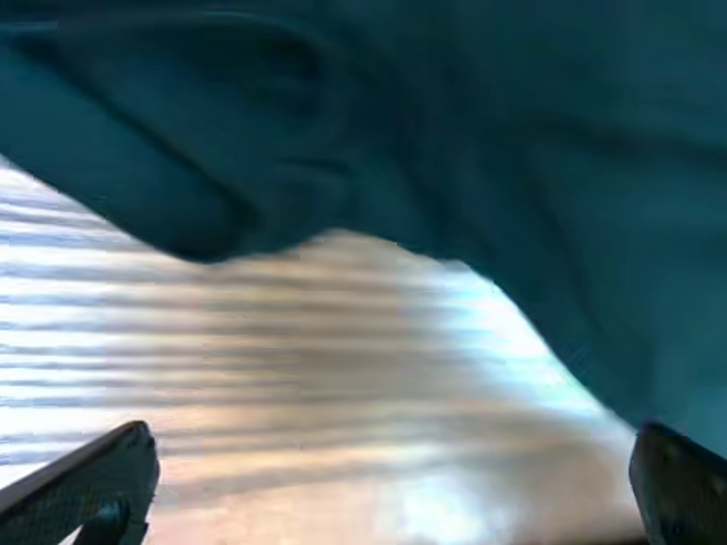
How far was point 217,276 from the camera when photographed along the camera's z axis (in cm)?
14.1

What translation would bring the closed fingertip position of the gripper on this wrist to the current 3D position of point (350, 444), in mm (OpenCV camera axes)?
(-10, 32, 93)

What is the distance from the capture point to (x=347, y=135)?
13.0 centimetres

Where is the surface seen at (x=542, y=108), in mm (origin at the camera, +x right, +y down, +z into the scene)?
(53, -48, 141)

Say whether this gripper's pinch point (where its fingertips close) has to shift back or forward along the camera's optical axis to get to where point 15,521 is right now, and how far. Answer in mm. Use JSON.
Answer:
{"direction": "back", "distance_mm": 30}

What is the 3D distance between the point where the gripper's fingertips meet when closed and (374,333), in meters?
0.071

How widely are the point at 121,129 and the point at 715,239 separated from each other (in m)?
0.208

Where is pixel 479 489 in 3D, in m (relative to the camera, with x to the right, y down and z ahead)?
(0.054, 0.102, 0.226)

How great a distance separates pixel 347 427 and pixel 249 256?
0.080 m

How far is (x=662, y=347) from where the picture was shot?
0.688ft

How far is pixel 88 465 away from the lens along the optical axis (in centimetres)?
7.8

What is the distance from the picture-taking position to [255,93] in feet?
0.391

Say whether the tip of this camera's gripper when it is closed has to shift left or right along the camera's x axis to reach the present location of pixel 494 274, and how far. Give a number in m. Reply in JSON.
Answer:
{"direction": "right", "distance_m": 0.039}

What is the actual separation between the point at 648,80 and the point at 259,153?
0.387ft

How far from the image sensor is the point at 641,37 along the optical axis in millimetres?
136

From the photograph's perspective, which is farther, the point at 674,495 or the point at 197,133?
the point at 197,133

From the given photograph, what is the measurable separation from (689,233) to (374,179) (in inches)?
5.12

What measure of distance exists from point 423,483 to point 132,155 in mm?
171

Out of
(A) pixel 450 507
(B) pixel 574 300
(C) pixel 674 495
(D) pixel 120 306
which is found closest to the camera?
(C) pixel 674 495

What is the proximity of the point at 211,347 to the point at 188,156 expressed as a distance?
0.058 m

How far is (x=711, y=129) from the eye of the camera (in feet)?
0.518

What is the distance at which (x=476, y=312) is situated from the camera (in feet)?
0.564

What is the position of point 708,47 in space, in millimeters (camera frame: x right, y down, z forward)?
(106, -69, 143)

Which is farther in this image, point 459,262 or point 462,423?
point 462,423

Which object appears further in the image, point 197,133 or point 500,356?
point 500,356

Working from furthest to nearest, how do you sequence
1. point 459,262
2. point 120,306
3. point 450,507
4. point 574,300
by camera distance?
point 450,507, point 574,300, point 459,262, point 120,306

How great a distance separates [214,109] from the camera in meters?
0.118
